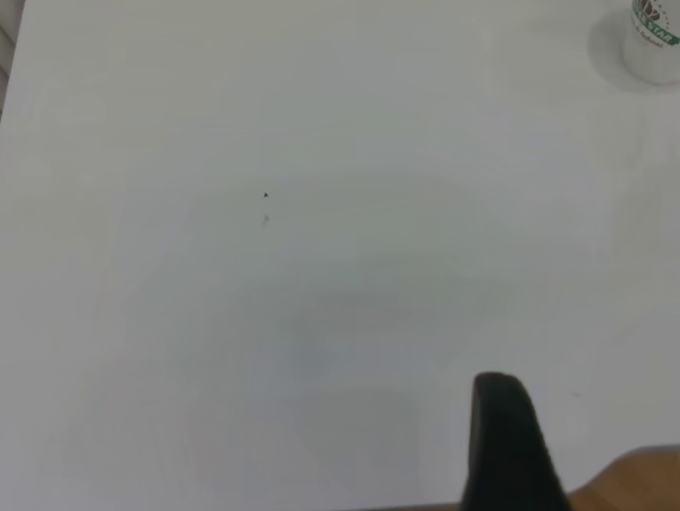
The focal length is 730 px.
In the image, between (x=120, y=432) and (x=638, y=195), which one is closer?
(x=120, y=432)

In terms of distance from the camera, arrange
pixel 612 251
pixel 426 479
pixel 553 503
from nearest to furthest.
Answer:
pixel 553 503 < pixel 426 479 < pixel 612 251

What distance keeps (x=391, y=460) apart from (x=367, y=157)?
22.9 centimetres

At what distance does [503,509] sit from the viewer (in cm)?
8.4

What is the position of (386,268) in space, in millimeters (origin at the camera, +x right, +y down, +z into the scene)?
(33, 9, 522)

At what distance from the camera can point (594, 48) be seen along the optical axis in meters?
0.597

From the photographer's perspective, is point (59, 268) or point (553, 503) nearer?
point (553, 503)

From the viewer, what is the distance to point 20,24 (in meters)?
0.649

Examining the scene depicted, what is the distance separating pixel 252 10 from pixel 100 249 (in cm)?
24.8

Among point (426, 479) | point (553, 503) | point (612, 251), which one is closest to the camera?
point (553, 503)

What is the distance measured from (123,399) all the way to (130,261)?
10.2 cm

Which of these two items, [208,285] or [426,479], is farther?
[208,285]

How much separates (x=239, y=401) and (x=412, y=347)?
0.121 metres

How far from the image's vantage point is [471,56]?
0.601m

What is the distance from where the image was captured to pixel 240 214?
1.802ft

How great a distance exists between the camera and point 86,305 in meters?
0.524

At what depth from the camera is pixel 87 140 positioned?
1.928 feet

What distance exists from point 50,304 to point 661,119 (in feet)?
1.554

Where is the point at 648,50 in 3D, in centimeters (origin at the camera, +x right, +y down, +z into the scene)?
(23.3, -15.5, 55.3)

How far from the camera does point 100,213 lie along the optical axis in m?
0.557

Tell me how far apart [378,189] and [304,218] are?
0.197 feet

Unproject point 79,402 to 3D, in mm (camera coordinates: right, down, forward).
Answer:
(-172, 97, 493)

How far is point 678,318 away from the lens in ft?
1.611
